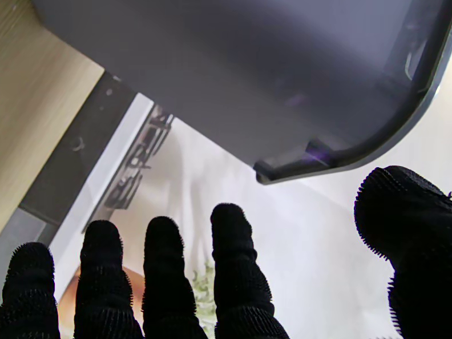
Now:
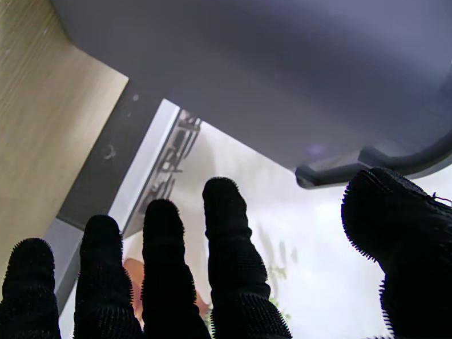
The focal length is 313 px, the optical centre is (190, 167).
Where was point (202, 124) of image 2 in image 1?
[174, 122]
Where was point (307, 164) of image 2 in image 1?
[264, 159]
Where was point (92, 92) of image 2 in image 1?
[63, 79]
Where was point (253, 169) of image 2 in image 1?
[219, 168]
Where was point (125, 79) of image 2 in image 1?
[100, 70]
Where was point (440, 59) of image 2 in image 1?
[377, 56]
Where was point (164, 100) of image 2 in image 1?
[138, 95]
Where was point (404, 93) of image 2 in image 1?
[345, 86]
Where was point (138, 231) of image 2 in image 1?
hidden
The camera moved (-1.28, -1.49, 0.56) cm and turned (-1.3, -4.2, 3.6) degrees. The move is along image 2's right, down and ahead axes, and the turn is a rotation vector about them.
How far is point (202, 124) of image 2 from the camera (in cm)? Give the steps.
Same point in image 1: (174, 122)
Lens distortion: small
Corrected for the turn = (174, 122) rotated by (1.3, 4.2, -3.6) degrees = (194, 115)
Disparity in y = 115 - 124 = -9 px, too small to triangulate
Estimated depth ≈ 51.2 cm
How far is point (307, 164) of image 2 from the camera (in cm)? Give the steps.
Same point in image 1: (264, 159)
Lens distortion: small
Corrected for the turn = (264, 159) rotated by (1.3, 4.2, -3.6) degrees = (288, 146)
Disparity in x = 288 - 307 = -19 px
Pixels from centre = 288 - 190 = 98 px
Depth = (focal length × move right - pixels from centre × move ahead) / disparity = (313 × (-1.28) - 98 × 0.56) / (-19) = (-400.64 - 54.88) / (-19) = -455.52 / (-19) = 24.0 cm
